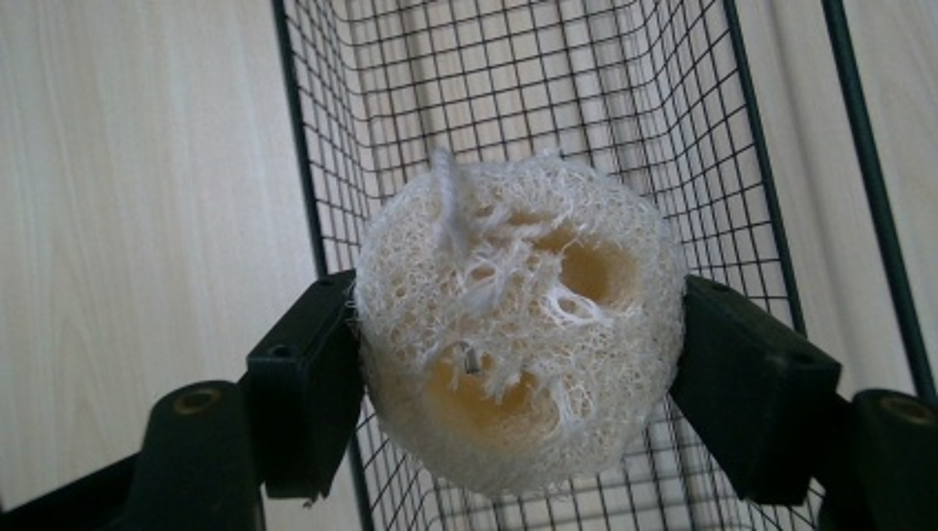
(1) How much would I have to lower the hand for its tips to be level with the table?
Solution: approx. 11.8cm
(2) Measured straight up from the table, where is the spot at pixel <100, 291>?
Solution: approx. 0.0cm
